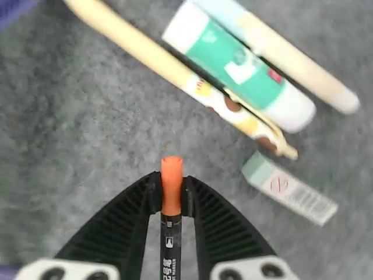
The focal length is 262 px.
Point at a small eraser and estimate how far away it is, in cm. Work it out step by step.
Location: (288, 190)
Edge pixels: (246, 162), (330, 218)
Span in pixels = sqrt((330 - 246)^2 + (218 - 162)^2) = 101 px
Real span: about 6.1 cm
Distance from the camera = focal length * real span / span in pixels = 262 * 6.1 / 101 = 15.8 cm
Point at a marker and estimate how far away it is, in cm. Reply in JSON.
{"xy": [171, 175], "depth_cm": 11.7}
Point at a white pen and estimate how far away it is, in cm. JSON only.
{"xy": [291, 61], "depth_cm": 13.6}
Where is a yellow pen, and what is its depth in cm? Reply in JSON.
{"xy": [146, 55], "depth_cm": 12.6}
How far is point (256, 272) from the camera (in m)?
0.076
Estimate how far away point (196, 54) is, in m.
0.121
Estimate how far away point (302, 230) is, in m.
0.182
